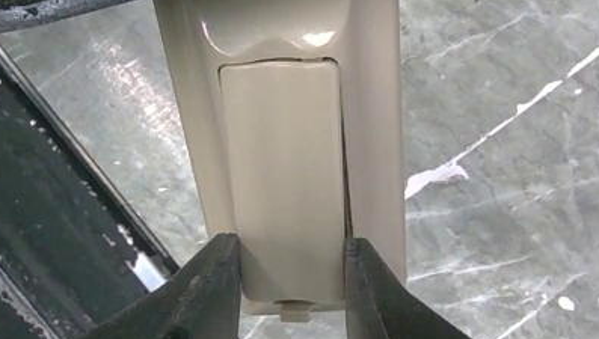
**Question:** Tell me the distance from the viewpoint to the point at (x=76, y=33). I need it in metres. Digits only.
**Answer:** 0.304

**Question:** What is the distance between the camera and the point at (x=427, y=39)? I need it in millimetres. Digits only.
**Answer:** 286

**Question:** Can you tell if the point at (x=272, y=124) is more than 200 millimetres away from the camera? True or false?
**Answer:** False

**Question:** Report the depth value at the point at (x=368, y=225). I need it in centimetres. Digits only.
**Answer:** 14.8

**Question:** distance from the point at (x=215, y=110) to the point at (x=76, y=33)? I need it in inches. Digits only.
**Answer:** 7.7

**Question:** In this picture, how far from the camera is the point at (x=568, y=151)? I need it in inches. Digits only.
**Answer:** 11.3

